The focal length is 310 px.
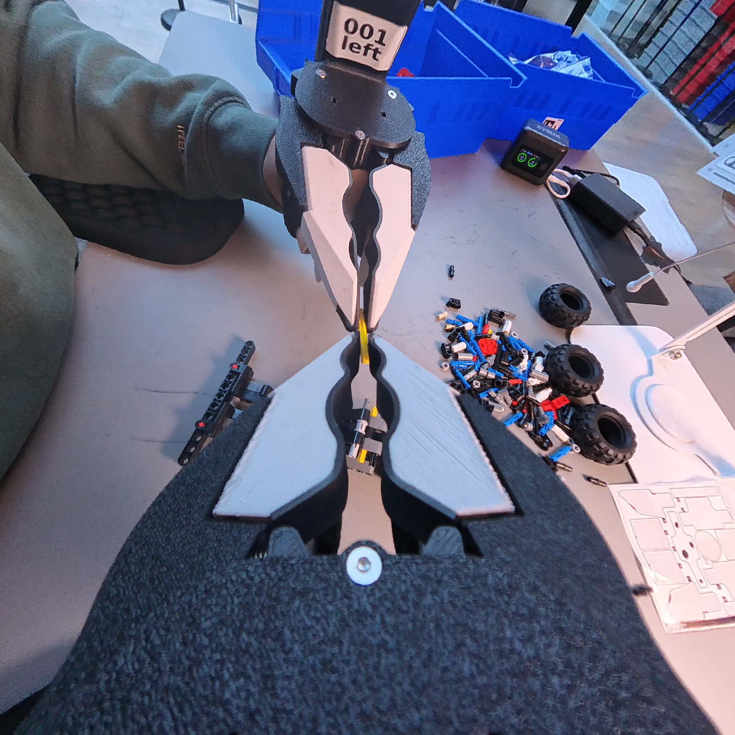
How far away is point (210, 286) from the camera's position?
0.920ft

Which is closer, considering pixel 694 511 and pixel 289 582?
pixel 289 582

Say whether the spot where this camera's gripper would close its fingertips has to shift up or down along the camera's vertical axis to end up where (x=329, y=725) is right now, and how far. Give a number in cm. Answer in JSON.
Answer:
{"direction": "down", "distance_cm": 5.7}

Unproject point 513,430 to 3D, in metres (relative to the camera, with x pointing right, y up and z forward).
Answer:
(0.136, -0.059, 0.286)

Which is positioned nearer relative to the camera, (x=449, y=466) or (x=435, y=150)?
(x=449, y=466)

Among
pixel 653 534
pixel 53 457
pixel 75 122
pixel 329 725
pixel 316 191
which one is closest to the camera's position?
pixel 329 725

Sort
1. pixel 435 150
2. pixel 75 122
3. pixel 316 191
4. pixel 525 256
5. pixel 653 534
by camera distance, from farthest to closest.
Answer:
pixel 435 150
pixel 525 256
pixel 653 534
pixel 75 122
pixel 316 191

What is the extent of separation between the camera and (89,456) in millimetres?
203

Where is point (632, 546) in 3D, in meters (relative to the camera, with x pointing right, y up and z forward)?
(0.223, -0.151, 0.259)

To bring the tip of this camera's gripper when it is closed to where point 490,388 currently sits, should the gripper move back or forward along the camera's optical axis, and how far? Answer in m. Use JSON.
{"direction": "forward", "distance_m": 0.145}

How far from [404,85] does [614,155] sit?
10.038 feet

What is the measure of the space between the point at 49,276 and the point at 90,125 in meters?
0.12

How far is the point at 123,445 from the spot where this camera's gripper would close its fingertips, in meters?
0.19

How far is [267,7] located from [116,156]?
30.2 cm

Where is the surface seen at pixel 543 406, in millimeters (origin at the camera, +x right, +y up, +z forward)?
(169, -38, 297)

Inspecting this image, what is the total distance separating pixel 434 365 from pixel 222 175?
0.25 meters

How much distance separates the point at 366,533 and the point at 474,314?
0.803 feet

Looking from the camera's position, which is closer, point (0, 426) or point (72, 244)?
point (0, 426)

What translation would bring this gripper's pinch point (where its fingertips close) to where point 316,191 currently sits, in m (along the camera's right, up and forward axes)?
(-0.027, 0.078, 0.010)

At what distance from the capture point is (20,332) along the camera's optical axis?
196 mm

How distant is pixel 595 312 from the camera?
15.29 inches

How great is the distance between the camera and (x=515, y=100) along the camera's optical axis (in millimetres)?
480

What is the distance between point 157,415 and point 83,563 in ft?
0.30

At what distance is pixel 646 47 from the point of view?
3654 mm

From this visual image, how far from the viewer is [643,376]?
35.1 centimetres

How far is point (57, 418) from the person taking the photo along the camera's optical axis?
20.8cm

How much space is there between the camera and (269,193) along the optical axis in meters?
0.26
